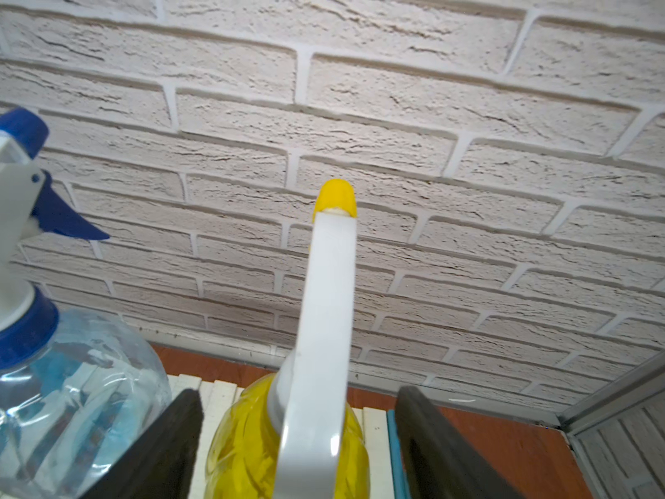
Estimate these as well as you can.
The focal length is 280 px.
point [126, 56] z-depth (mm): 252
d(point [126, 56], point [264, 185]) (mm): 179
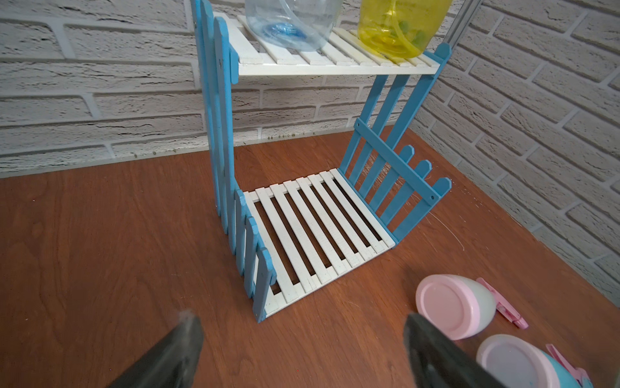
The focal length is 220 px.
point [228, 340] z-depth (mm): 288
d(the light blue container at [523, 366], the yellow container at [399, 27]) (mm): 404
